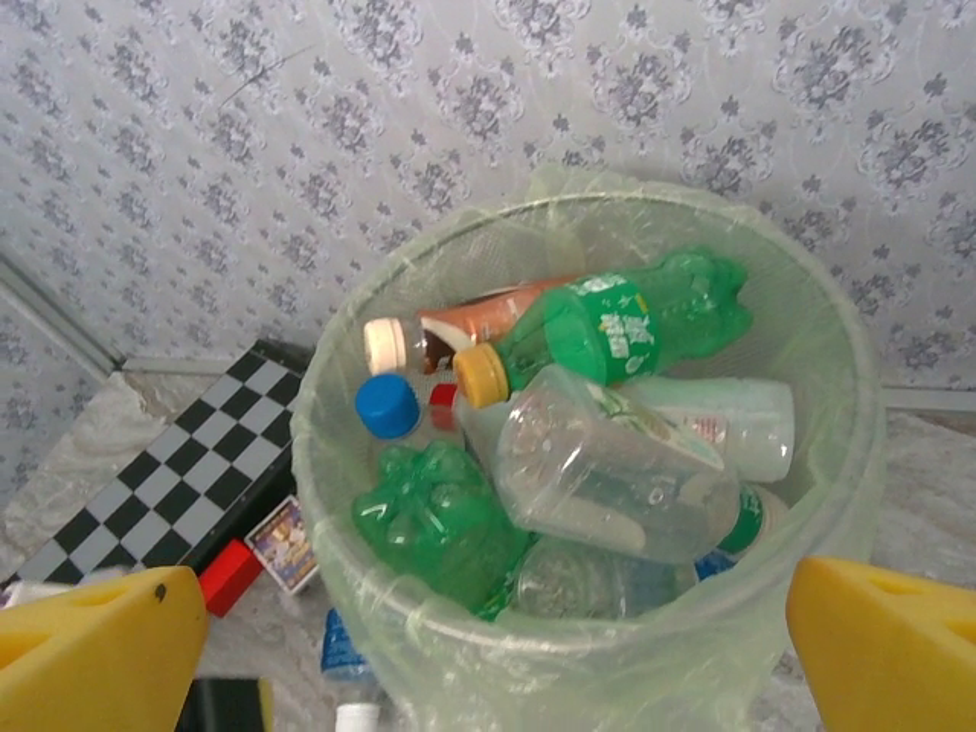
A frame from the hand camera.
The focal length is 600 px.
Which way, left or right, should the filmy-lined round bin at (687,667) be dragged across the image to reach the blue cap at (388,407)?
left
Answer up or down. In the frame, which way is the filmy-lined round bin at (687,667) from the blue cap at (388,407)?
down
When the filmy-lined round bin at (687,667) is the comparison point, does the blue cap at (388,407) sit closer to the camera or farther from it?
farther
